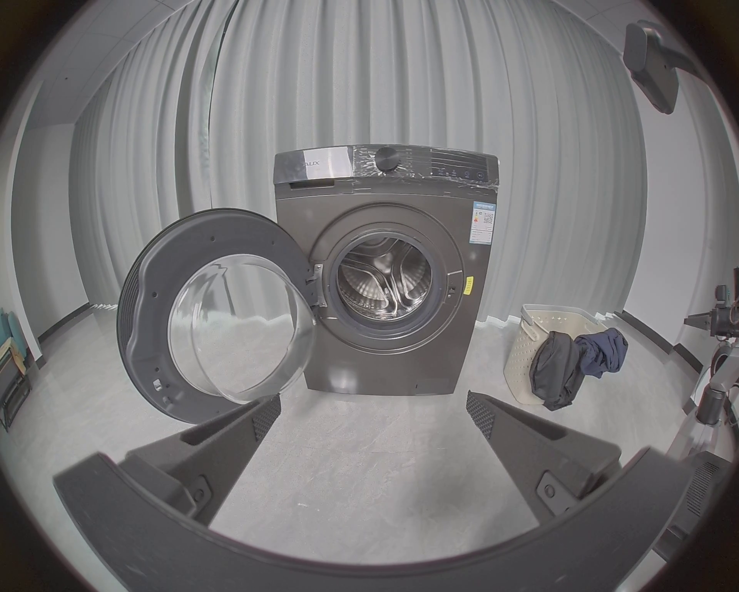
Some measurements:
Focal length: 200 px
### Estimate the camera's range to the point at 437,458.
about 50.6 cm

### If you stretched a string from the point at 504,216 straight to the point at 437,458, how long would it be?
about 118.6 cm

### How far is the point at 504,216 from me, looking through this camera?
about 95.0 cm

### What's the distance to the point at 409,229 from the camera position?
about 50.0 cm

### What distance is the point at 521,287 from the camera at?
about 117.5 cm

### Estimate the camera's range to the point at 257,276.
about 37.3 cm

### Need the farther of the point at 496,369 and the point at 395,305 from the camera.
the point at 496,369

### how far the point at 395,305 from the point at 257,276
about 43.1 cm

